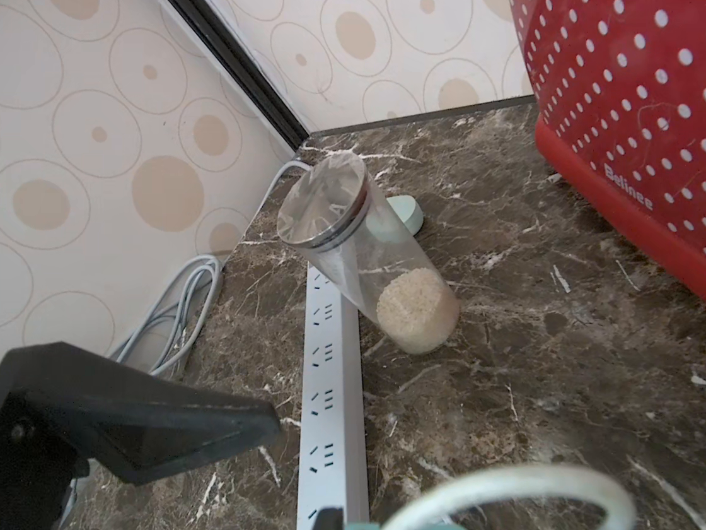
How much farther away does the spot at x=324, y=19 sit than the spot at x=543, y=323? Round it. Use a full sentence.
Seen from the camera, the spot at x=324, y=19 lies further off than the spot at x=543, y=323 by about 26 cm.

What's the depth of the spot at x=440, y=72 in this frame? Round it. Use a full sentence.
As far as I can tell, the spot at x=440, y=72 is 54 cm from the camera.

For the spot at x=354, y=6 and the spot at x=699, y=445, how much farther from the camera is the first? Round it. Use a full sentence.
The spot at x=354, y=6 sits deeper in the scene than the spot at x=699, y=445, by 31 cm.

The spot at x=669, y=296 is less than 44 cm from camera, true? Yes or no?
Yes.

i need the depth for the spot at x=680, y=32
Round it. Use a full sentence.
The z-distance from the camera to the spot at x=680, y=32 is 16 cm.

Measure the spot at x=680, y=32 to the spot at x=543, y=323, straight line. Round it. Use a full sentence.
A straight line from the spot at x=680, y=32 to the spot at x=543, y=323 would be 19 cm long.

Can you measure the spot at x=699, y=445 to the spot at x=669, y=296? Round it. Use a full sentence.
A string stretched from the spot at x=699, y=445 to the spot at x=669, y=296 would measure 9 cm.

